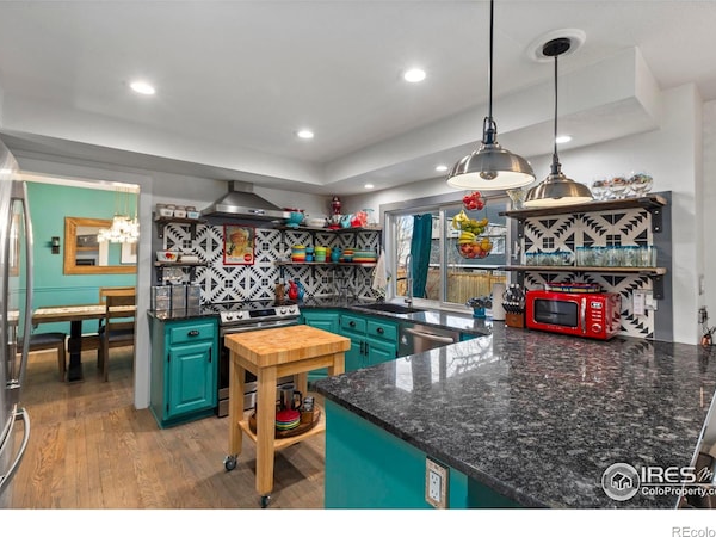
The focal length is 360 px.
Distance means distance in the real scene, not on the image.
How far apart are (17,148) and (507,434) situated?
3.66m

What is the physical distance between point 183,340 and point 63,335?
231 centimetres

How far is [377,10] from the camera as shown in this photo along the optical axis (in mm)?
1527

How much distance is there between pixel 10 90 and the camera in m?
2.28

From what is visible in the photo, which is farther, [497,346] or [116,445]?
[116,445]

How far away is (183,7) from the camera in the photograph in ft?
5.04

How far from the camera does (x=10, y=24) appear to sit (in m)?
1.67

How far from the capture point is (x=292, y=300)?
13.6 ft

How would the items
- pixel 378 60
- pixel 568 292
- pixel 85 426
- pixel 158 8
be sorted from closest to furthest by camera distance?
pixel 158 8 < pixel 378 60 < pixel 568 292 < pixel 85 426

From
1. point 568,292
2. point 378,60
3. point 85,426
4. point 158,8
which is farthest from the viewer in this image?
point 85,426

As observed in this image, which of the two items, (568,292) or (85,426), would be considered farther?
(85,426)

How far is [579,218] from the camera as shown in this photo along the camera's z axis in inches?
98.3

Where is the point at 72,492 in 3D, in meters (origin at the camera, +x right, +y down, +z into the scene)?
(-1.67, 1.31, 2.15)

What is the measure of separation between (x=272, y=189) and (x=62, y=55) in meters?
2.35

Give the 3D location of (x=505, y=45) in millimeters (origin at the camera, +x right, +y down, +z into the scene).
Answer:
(717, -1080, 1733)

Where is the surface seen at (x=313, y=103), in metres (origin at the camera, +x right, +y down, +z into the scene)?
(-0.30, -1.12, 2.44)

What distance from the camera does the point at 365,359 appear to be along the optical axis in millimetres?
3452

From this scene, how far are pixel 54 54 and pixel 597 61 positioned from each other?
2.81 m

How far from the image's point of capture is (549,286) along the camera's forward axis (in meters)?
2.47

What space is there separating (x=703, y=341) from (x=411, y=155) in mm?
2196

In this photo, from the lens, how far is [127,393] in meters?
3.80

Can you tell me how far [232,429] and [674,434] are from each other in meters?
2.29
